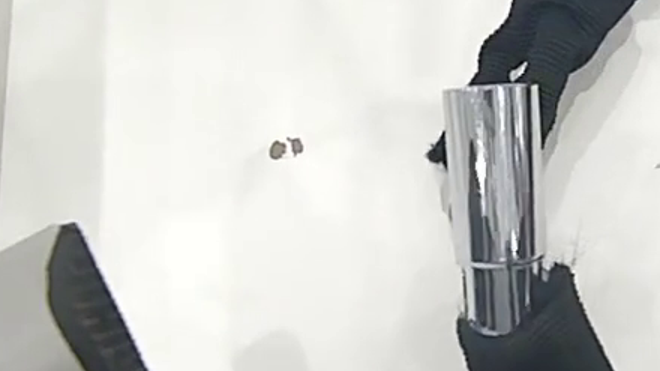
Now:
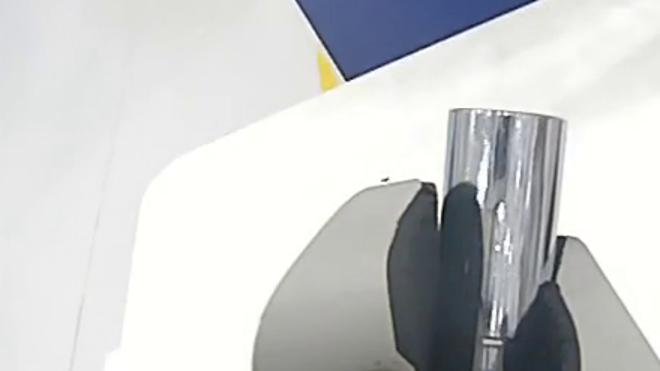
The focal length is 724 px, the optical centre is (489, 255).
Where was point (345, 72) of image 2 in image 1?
out of view
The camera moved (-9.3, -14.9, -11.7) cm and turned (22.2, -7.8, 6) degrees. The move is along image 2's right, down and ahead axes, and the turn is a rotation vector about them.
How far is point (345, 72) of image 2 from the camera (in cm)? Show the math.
Same point in image 1: out of view, so can't triangulate
Depth: about 73.6 cm
